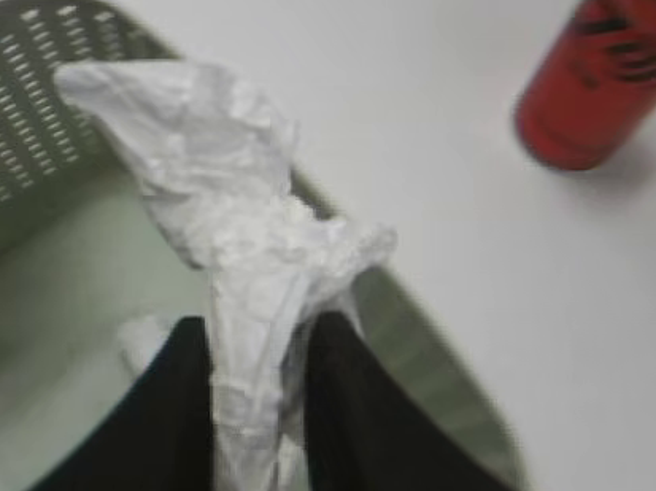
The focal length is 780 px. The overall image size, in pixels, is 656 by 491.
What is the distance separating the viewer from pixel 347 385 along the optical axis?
0.096 metres

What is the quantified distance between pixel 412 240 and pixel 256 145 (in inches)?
10.48

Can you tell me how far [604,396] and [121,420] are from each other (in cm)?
32.3

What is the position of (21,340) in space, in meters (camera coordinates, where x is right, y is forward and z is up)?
(-0.142, 0.355, -0.044)

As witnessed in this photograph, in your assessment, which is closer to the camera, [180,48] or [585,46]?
[585,46]

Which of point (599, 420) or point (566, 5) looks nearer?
point (599, 420)

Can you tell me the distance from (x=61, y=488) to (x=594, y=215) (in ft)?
1.209

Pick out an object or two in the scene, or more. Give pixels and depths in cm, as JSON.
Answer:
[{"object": "red drink can", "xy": [628, 30], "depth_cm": 32.5}]

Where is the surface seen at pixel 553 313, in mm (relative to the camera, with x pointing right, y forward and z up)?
(107, 382, -32)

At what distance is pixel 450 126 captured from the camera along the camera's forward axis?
0.415 m

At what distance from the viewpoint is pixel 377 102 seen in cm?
41.7

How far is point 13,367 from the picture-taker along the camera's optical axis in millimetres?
350

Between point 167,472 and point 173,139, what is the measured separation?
6.4 centimetres

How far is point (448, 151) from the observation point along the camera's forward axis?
41.0 cm

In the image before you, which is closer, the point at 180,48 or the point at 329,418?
the point at 329,418

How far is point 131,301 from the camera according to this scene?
36.6 centimetres

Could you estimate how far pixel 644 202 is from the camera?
0.410 m

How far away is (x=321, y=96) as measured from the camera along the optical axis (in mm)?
416
